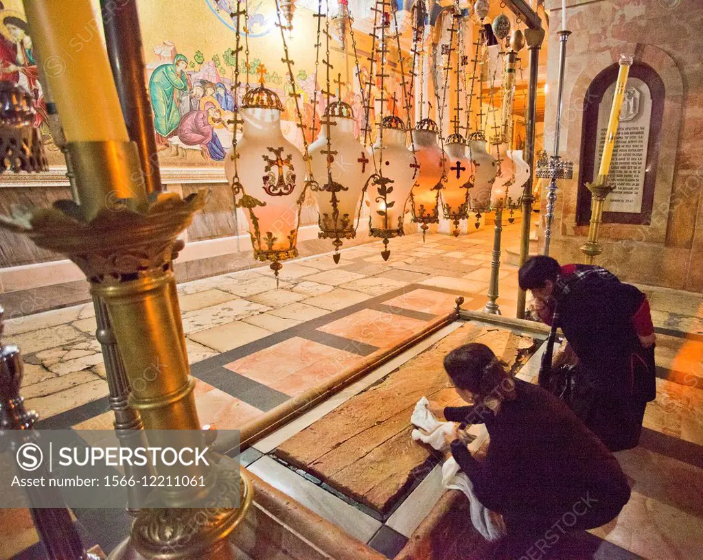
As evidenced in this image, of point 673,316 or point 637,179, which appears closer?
point 673,316

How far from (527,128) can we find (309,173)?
2.38m

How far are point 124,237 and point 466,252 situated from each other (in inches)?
357

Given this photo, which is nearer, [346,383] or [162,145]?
[346,383]

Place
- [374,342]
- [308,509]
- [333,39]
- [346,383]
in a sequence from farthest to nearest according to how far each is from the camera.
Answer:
1. [333,39]
2. [374,342]
3. [346,383]
4. [308,509]

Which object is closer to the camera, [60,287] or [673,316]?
[673,316]

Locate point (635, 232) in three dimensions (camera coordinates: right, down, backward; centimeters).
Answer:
(404, -67, -567)

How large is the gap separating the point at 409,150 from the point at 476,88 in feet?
43.9

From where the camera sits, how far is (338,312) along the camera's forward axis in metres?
5.38

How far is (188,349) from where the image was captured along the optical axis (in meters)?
4.21

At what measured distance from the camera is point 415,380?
262cm

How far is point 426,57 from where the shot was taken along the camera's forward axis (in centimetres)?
1020

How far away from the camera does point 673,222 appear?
537 cm

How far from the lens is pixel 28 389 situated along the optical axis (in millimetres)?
3479

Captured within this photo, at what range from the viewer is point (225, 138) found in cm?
733

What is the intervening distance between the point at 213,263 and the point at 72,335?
2.92 m

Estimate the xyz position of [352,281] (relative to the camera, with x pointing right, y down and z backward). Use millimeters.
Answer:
(18, 30, -6898)

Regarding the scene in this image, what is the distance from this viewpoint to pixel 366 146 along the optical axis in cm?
149

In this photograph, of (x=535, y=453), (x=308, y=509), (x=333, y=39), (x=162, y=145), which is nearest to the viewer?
(x=308, y=509)

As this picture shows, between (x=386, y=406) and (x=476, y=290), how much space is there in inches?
167

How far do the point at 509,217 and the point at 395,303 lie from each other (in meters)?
3.22

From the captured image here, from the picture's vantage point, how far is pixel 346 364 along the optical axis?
3.87 meters

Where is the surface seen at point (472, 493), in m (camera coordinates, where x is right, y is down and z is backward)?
(0.52, 0.92, -1.71)
